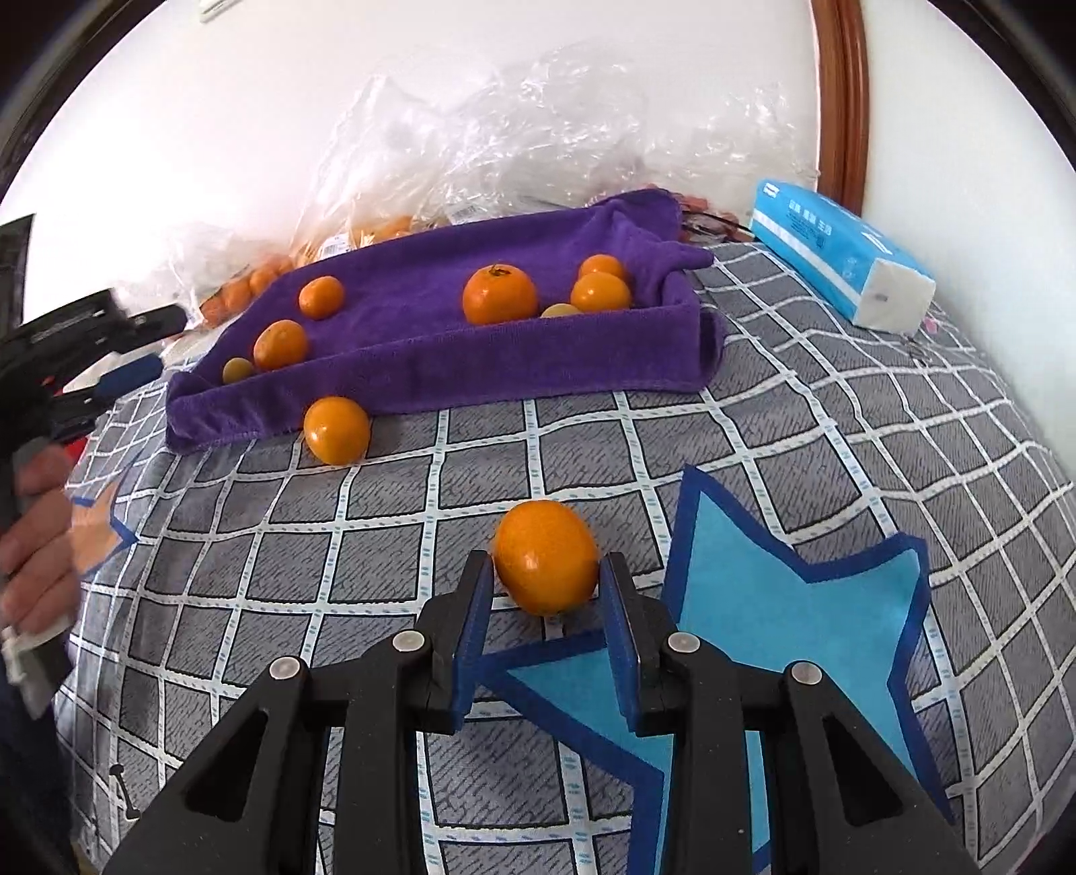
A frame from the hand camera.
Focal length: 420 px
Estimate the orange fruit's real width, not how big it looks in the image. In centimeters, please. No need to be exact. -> 3
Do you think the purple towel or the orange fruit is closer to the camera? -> orange fruit
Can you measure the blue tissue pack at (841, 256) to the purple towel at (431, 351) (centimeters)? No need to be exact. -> 27
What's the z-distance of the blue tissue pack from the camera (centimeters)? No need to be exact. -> 20
